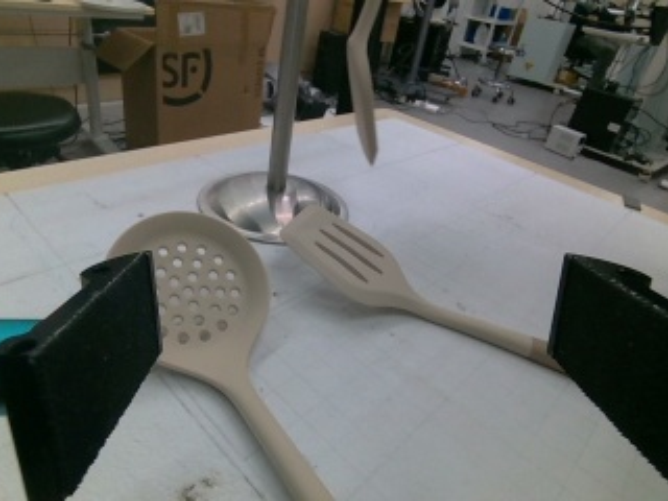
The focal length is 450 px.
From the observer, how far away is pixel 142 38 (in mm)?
1579

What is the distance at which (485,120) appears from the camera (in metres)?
3.428

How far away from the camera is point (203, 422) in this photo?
235mm

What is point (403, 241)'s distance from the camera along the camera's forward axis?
43.6 cm

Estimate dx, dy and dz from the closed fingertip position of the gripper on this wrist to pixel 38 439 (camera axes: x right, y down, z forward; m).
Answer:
(-0.040, 0.016, -0.060)

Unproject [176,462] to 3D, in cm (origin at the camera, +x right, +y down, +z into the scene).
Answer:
(-7.6, 10.3, 21.5)

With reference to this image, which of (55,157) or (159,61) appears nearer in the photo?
(55,157)

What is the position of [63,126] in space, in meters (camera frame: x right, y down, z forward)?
(-0.670, -0.308, 1.081)

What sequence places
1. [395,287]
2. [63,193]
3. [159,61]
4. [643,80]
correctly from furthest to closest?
[643,80], [159,61], [63,193], [395,287]

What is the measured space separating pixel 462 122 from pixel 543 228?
2988 mm

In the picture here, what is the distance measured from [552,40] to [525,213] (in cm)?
483.1

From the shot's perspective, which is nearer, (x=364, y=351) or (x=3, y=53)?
(x=364, y=351)

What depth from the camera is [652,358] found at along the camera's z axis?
7.2cm

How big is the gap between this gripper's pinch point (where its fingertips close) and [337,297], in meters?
0.234

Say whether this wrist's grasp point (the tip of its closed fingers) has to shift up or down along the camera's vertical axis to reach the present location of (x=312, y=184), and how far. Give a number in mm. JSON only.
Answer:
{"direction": "up", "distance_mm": 78}

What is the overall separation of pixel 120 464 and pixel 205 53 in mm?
1767

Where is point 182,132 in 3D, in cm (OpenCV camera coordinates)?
(-60.8, -47.3, 178.5)

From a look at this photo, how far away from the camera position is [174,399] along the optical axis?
0.244 meters

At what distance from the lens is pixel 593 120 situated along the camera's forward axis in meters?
2.928

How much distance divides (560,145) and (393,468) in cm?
318.1

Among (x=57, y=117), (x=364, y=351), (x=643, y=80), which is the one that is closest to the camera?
(x=364, y=351)

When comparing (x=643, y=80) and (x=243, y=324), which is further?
(x=643, y=80)

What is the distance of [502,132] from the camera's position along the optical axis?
10.618 feet

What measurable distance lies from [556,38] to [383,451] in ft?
17.070

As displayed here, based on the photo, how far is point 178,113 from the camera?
1.737m

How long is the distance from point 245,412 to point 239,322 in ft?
0.226

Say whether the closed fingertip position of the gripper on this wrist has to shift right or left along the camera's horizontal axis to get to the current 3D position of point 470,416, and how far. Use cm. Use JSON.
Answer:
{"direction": "right", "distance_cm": 7.7}
